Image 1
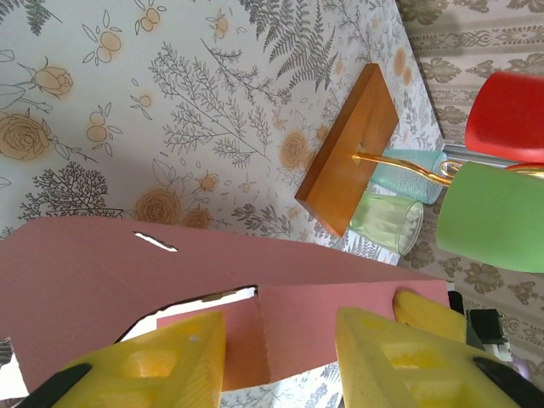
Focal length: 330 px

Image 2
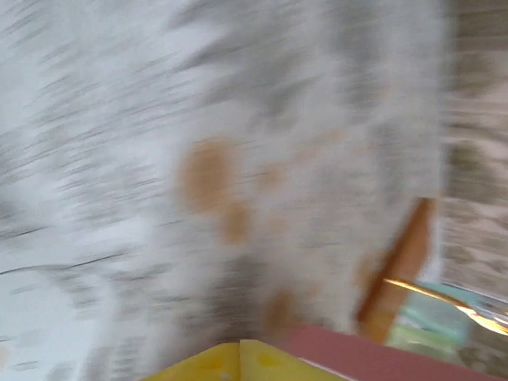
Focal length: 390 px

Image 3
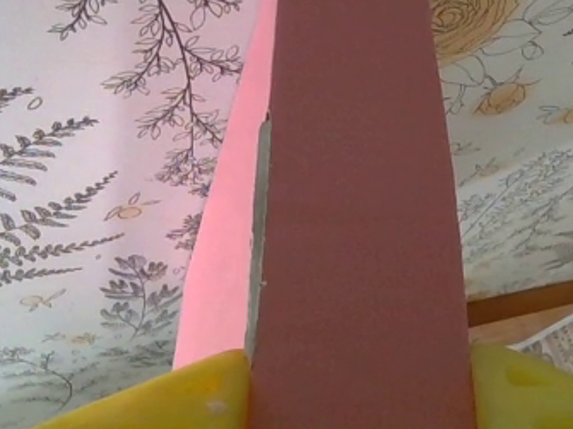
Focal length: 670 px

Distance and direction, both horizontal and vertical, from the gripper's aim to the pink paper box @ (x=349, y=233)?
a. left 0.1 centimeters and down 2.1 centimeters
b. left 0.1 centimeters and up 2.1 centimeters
b. left 0.1 centimeters and up 2.1 centimeters
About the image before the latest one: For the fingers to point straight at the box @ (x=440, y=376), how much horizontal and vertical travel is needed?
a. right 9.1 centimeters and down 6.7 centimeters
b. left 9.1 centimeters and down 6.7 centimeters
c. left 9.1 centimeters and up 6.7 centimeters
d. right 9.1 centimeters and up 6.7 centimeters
a. right 9.1 centimeters and down 6.7 centimeters
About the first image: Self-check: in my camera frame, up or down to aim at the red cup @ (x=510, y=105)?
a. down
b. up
b. up
